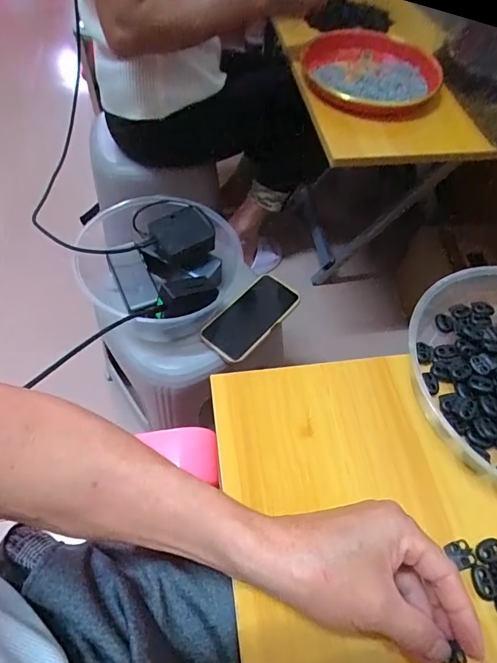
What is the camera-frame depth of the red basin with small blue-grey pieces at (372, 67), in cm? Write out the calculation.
Edge pixels: (303, 53), (439, 90)
True size across the line of sight ≈ 23.5 cm
Apparent size = √((439 − 303)² + (90 − 53)²) = 141 px
Focal length ≈ 420 px
Depth = focal length × true size ÷ apparent size = 420 × 23.5 ÷ 141 = 70.0 cm
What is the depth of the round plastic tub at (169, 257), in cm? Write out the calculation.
Edge pixels: (74, 258), (242, 258)
True size across the line of sight ≈ 25.6 cm
Apparent size = 242 − 74 = 168 px
Depth = focal length × true size ÷ apparent size = 420 × 25.6 ÷ 168 = 64.0 cm
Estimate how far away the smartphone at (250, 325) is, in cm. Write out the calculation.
Edge pixels: (283, 283), (216, 353)
True size across the line of sight ≈ 15.1 cm
Apparent size = √((283 − 216)² + (353 − 283)²) = 97 px
Depth = focal length × true size ÷ apparent size = 420 × 15.1 ÷ 97 = 65.4 cm
